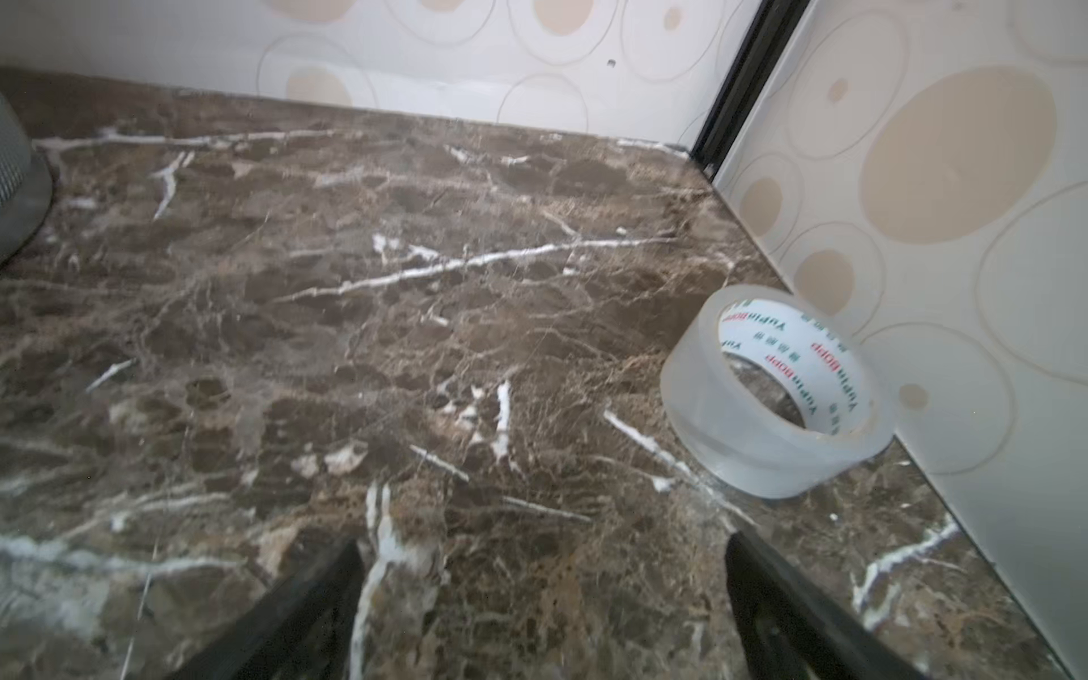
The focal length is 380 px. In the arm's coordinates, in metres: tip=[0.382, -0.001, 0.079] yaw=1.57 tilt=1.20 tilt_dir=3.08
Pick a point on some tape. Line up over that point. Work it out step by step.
Tape: at (768, 457)
Going straight down, the gripper lands at: (510, 603)
Offset right in the picture ≈ 0.106 m
Offset up in the picture ≈ 0.048 m
Picture right, in the arm's axes = (cos(yaw), sin(yaw)) = (cos(1.57), sin(1.57)) = (0.001, 1.000)
Picture up, in the arm's axes = (-sin(yaw), cos(yaw)) = (-1.000, 0.001)
Move = offset right × picture right + offset up × picture up = 0.106 × (0.001, 1.000) + 0.048 × (-1.000, 0.001) = (-0.048, 0.106) m
Goal = tip + move = (0.382, -0.001) + (-0.048, 0.106) = (0.334, 0.105) m
Length of the move = √((-0.048)² + 0.106²) = 0.116 m
Lined up already (within 0.02 m)? 0.116 ≥ 0.02, so no
